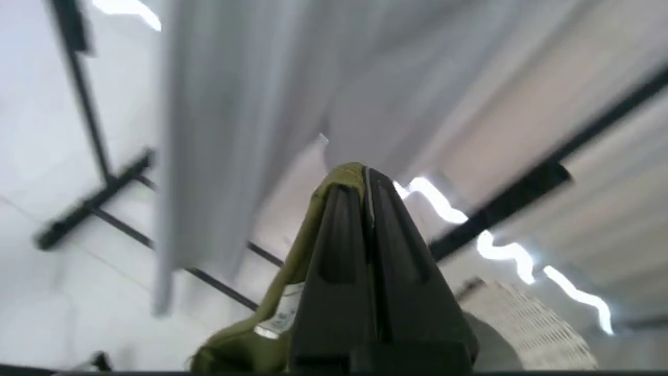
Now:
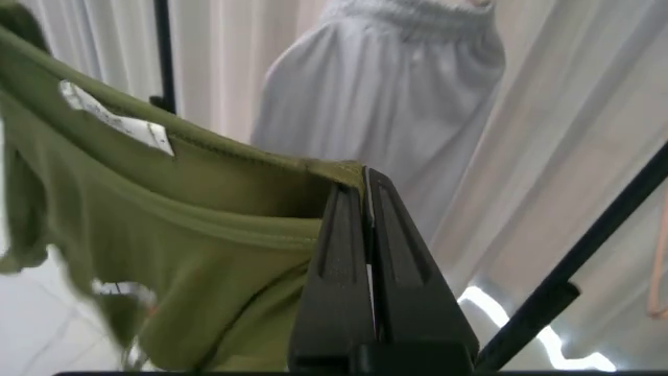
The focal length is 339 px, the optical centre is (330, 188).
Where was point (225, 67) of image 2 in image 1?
out of view
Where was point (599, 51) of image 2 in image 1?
out of view
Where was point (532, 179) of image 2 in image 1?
[511, 68]
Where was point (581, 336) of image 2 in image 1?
[510, 230]
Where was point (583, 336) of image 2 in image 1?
[512, 230]
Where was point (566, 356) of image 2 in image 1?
[493, 245]
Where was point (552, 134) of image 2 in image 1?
[548, 15]
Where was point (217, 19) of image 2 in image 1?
out of view
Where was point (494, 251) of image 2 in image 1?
[452, 144]
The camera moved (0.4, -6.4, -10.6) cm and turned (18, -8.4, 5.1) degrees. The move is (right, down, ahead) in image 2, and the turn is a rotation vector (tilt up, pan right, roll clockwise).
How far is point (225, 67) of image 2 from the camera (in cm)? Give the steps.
Match in image 1: out of view, so can't triangulate
Depth ≈ 137.6 cm
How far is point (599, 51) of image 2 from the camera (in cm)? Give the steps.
Match in image 1: out of view, so can't triangulate
Depth ≈ 82.0 cm
